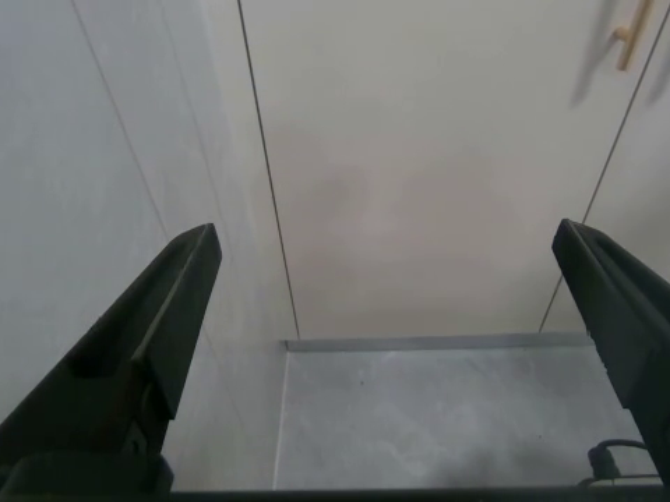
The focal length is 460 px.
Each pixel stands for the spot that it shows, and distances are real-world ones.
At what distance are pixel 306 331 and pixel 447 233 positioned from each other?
0.280 metres

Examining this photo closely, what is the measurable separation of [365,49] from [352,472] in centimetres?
59.4

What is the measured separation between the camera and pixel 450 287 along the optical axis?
629 millimetres

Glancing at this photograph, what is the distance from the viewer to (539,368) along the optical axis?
78.9 cm

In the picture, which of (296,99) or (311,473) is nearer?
(296,99)

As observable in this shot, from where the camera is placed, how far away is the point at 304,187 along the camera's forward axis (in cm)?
52.8

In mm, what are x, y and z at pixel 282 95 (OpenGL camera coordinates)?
(-51, 153, -453)

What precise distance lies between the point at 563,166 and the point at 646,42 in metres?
0.136

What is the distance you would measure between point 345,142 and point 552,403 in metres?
0.581

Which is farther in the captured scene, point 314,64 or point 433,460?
point 433,460

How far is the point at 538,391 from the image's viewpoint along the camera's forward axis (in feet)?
2.509

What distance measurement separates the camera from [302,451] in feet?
2.340

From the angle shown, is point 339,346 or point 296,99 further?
point 339,346

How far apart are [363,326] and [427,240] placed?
0.657ft

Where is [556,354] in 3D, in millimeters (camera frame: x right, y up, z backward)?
(402, -189, -802)

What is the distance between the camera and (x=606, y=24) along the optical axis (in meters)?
0.386

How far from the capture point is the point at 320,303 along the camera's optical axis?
26.16 inches

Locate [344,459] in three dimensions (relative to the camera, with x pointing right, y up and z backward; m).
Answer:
(0.015, -0.326, -0.706)

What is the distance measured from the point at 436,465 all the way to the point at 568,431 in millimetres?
228

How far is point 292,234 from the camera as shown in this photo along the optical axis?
58.2 centimetres

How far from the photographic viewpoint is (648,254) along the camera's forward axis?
58.6cm
